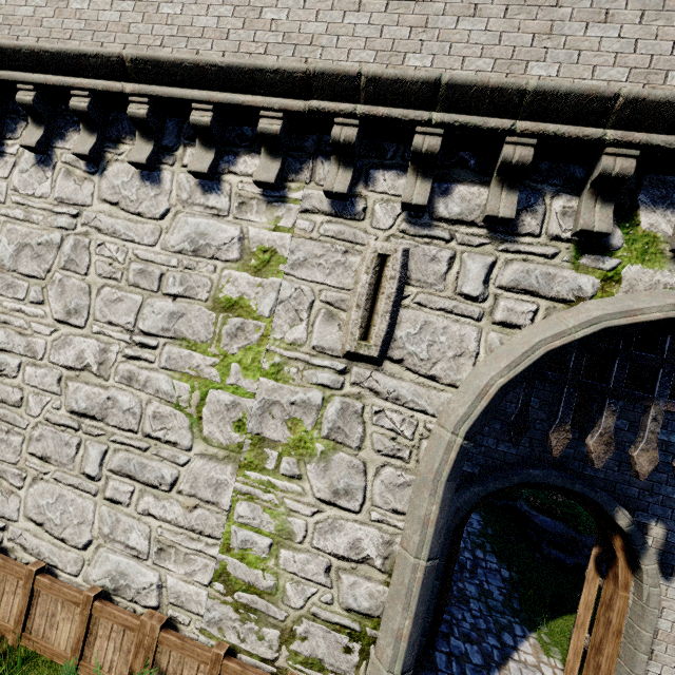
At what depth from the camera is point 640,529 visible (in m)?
5.66

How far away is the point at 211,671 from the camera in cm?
429

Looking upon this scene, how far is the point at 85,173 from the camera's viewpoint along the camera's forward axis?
207 inches

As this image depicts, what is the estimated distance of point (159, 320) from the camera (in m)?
4.91

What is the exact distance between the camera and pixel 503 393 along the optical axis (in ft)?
12.7

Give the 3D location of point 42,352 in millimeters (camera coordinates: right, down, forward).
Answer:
(-4592, 238, 5258)

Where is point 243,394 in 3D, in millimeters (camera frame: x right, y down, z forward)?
(-1294, 788, 4625)

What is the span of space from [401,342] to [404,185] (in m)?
2.01

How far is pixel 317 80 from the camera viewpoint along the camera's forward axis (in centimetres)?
407

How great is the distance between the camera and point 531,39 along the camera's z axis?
3627 millimetres

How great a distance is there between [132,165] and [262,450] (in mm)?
4533

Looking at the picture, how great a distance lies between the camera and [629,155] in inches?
138

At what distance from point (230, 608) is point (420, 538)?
2778 millimetres

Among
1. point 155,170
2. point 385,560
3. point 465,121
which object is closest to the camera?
point 465,121

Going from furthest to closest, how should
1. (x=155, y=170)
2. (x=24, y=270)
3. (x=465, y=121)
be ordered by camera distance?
(x=24, y=270), (x=155, y=170), (x=465, y=121)

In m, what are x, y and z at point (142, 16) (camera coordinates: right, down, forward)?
(-2.64, -4.36, 4.58)

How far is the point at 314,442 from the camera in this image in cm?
438

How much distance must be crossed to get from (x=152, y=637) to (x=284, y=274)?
511cm

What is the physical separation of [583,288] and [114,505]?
6.87 meters

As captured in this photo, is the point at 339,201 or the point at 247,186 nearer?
the point at 339,201

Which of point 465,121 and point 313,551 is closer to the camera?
point 465,121

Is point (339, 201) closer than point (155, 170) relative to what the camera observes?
Yes

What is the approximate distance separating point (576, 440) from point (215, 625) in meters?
6.46
